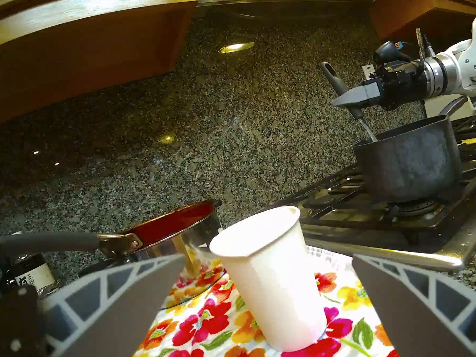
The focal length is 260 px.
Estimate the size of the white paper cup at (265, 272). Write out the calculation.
True size ≈ 12.6 cm
Endpoints: (251, 216), (285, 350)
Size in the image = √((285 - 251)² + (350 - 216)²) = 138 px
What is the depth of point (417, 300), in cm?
6.9
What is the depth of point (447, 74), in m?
0.42
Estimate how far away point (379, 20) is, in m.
1.02
